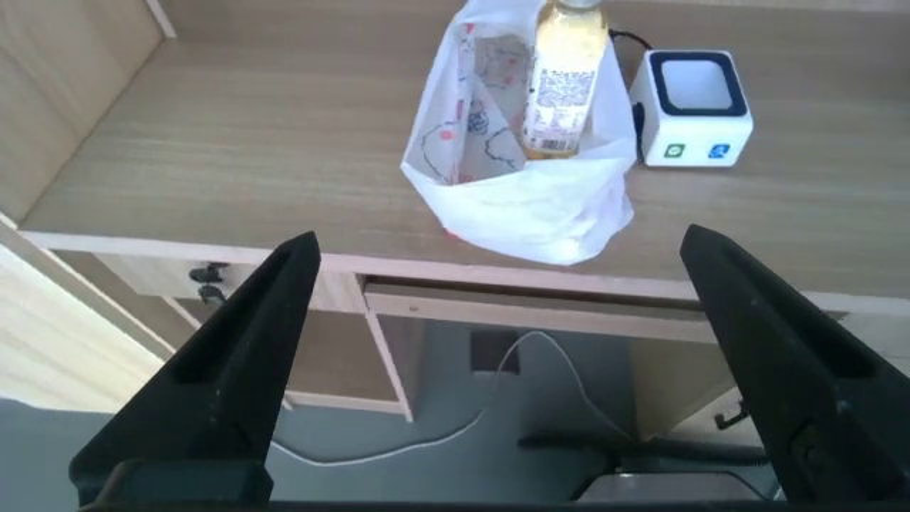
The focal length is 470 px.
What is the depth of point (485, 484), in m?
0.938
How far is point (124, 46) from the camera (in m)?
0.536
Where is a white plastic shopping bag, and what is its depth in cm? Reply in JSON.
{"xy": [538, 211], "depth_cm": 35.3}
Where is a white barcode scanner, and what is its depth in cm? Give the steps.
Pixel: (687, 90)
Edges: (691, 51), (691, 165)
Apparent span = 165 - 51 = 114 px
True span ≈ 11.7 cm
Depth = focal length × true span / apparent span = 470 × 11.7 / 114 = 48.2 cm
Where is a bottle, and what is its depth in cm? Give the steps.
Pixel: (573, 37)
Edges: (533, 74), (593, 83)
Apparent span = √((593 - 533)² + (83 - 74)²) = 61 px
True span ≈ 5.2 cm
Depth = focal length × true span / apparent span = 470 × 5.2 / 61 = 40.1 cm
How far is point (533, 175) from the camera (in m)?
0.340
